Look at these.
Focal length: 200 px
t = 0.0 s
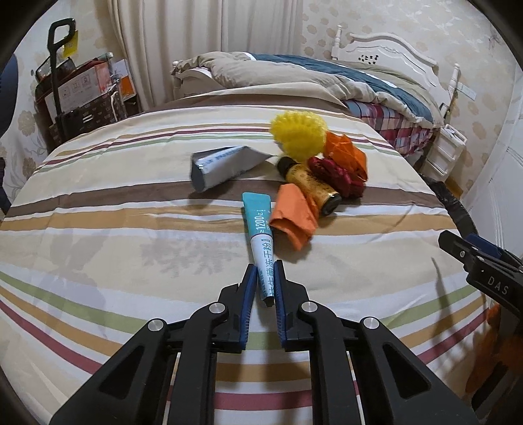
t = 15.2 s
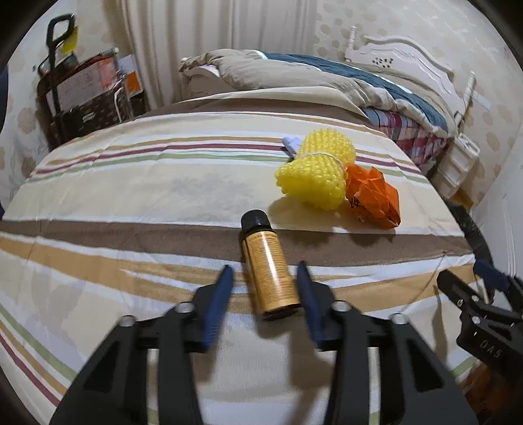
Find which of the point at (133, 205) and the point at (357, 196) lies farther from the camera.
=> point at (133, 205)
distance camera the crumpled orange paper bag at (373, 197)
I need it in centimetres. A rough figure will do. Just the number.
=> 13
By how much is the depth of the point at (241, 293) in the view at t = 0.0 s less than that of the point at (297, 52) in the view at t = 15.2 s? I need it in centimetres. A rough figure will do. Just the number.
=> 159
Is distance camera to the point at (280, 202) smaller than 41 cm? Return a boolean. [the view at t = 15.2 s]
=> true
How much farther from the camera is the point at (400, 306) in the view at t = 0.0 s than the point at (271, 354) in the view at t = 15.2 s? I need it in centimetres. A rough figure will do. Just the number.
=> 2
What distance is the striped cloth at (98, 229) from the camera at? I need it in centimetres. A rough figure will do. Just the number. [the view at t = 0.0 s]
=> 15
